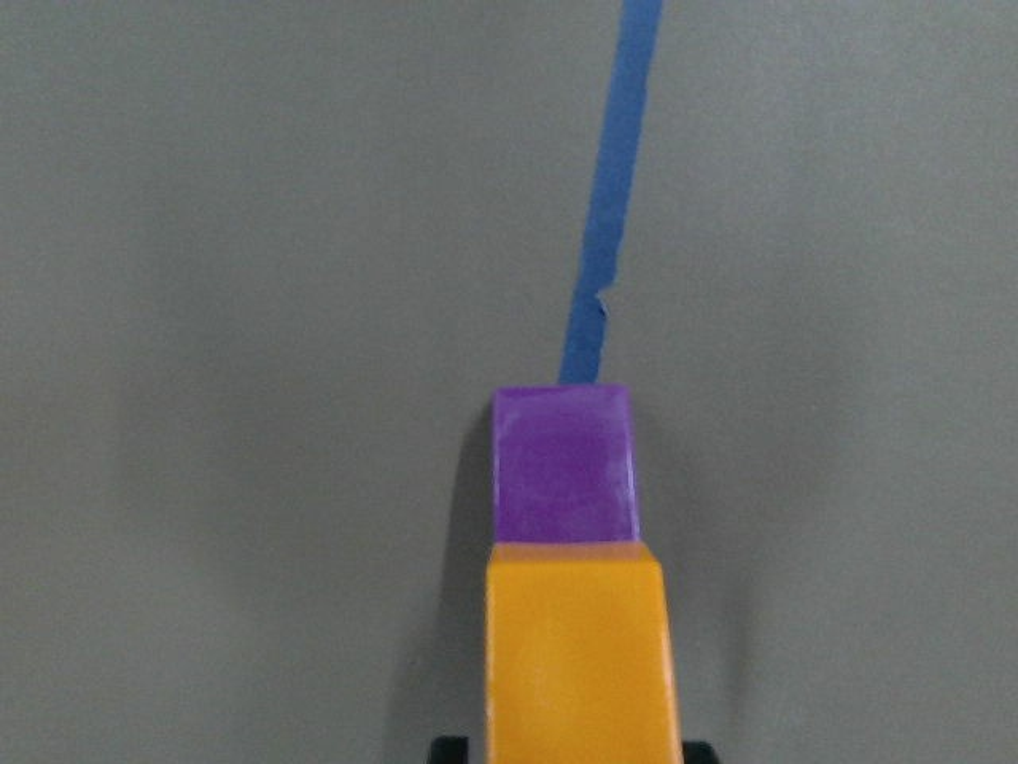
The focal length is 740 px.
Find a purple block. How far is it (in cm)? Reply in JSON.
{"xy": [563, 438], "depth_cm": 16.3}
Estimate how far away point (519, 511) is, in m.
0.159
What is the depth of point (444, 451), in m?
0.188
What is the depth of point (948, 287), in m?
0.182
